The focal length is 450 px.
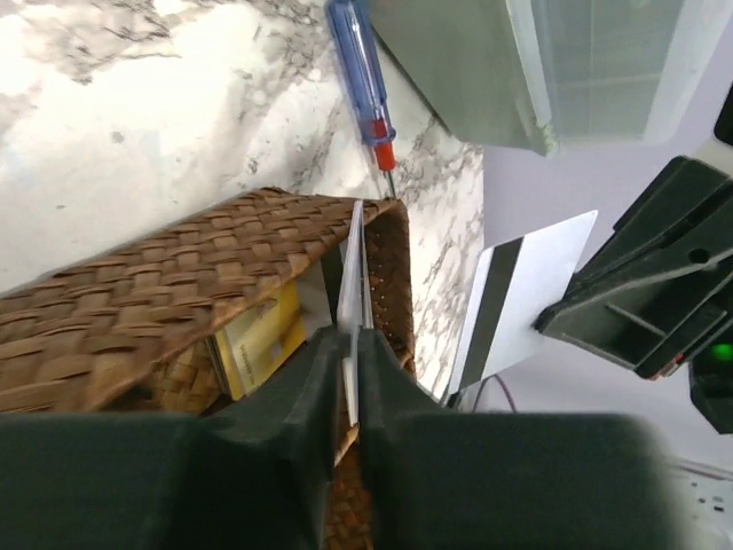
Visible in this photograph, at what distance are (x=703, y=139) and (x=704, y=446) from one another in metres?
0.567

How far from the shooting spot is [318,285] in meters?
0.242

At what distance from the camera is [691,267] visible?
7.93 inches

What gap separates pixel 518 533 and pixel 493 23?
282mm

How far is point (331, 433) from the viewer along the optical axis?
0.127 m

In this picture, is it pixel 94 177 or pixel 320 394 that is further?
pixel 94 177

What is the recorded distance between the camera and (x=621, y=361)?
226 millimetres

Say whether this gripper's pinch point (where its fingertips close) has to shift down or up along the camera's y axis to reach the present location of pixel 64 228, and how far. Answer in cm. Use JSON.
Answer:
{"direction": "up", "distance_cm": 3.7}

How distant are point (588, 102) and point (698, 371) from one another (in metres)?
0.216

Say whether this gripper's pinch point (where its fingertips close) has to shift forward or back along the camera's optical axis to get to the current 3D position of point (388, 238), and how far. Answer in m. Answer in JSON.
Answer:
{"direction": "forward", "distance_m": 0.081}

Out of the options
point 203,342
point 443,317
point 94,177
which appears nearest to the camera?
point 94,177

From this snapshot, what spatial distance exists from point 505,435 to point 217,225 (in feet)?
0.584

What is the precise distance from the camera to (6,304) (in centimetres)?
13.7

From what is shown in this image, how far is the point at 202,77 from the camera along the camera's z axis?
19.8 centimetres

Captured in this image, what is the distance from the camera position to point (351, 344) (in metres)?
0.137

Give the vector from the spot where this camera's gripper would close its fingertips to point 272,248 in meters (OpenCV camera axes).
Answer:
(-0.029, -0.031, 0.017)

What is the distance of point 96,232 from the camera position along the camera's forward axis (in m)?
0.166

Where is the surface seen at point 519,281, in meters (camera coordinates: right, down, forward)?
(0.055, 0.000, 0.165)

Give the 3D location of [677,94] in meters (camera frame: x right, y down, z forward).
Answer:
(0.232, -0.140, 0.335)

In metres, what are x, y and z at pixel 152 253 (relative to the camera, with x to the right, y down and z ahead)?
(-0.081, -0.010, 0.167)

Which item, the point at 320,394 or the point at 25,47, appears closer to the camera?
the point at 320,394

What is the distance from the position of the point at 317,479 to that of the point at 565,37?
0.985 feet

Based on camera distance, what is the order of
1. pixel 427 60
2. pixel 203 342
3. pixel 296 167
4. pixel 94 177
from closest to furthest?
pixel 94 177 → pixel 203 342 → pixel 296 167 → pixel 427 60

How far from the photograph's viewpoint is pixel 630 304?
8.42 inches

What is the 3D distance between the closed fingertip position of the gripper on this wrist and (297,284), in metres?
0.106

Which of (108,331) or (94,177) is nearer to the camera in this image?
(108,331)

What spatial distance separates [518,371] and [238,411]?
2.907 ft
